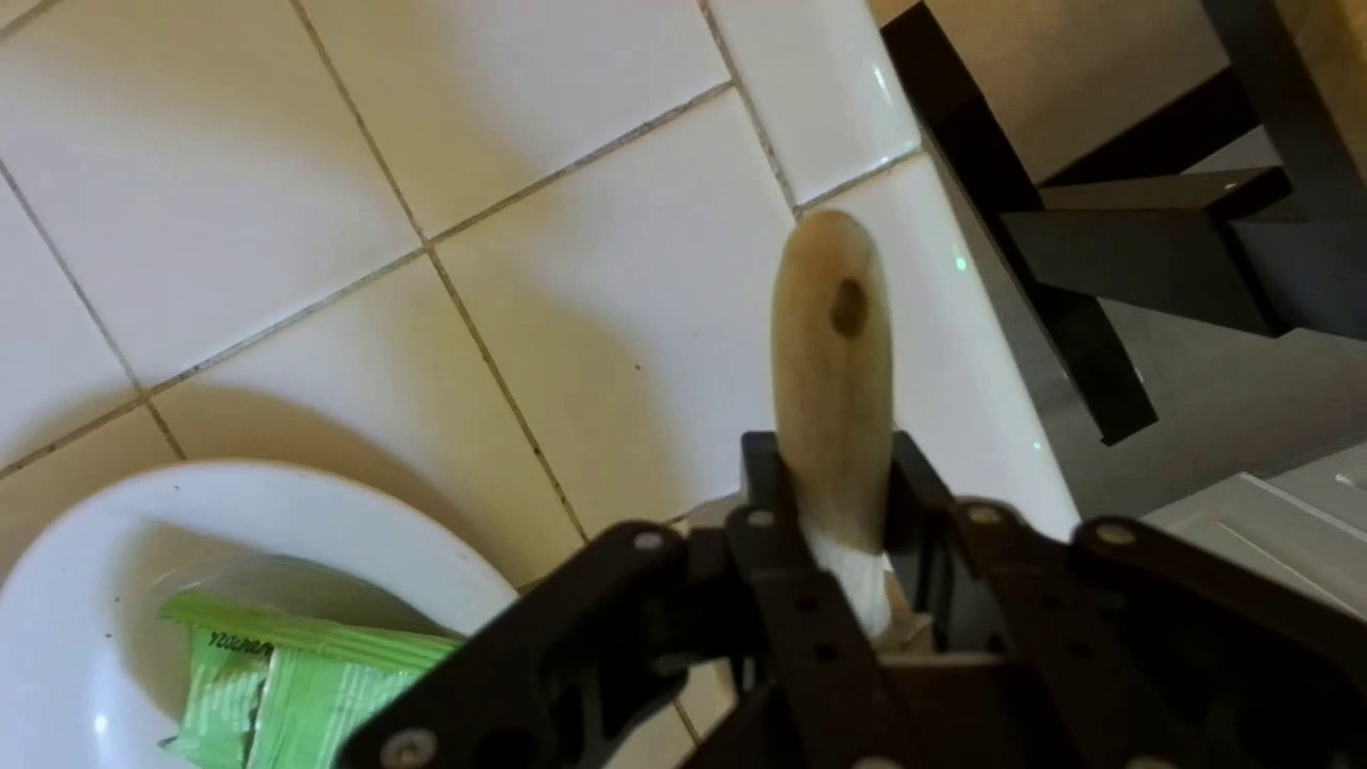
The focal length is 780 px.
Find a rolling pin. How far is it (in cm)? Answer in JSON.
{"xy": [828, 324], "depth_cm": 14.5}
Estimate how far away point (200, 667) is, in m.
0.225
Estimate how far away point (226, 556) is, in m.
0.258
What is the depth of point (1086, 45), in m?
1.016
